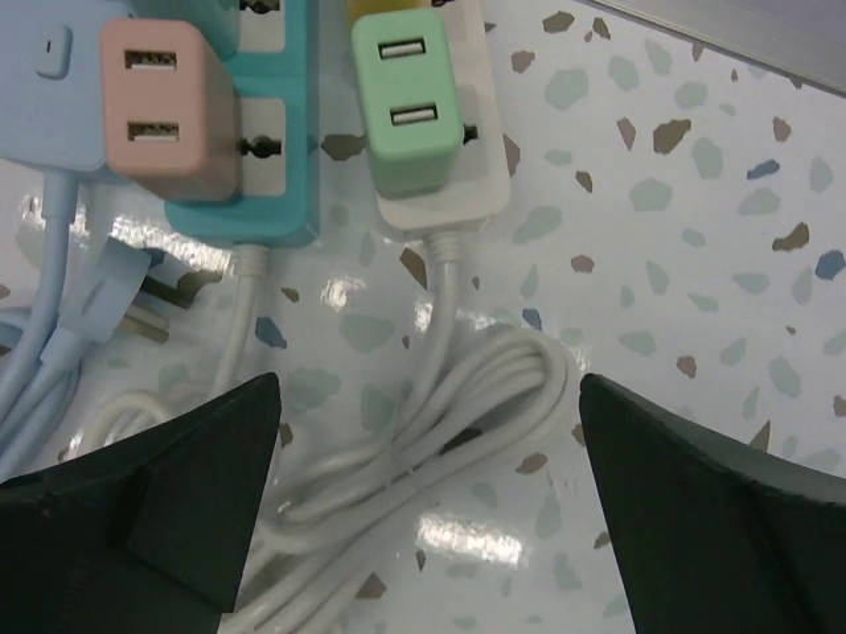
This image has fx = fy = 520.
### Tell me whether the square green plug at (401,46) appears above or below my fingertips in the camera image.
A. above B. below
A

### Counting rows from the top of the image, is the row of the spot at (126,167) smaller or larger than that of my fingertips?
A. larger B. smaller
B

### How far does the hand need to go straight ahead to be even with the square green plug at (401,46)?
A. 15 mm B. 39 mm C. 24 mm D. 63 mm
D

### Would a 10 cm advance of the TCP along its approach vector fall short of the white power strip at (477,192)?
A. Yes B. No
B

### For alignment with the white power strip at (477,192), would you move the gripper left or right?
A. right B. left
A

